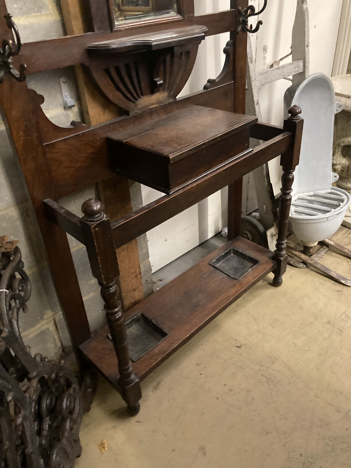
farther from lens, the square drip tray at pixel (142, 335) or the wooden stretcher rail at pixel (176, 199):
The square drip tray.
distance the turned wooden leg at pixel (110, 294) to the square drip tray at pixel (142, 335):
0.48 meters.
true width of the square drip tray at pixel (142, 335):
0.16 meters.
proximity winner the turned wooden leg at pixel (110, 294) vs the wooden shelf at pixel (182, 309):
The turned wooden leg.
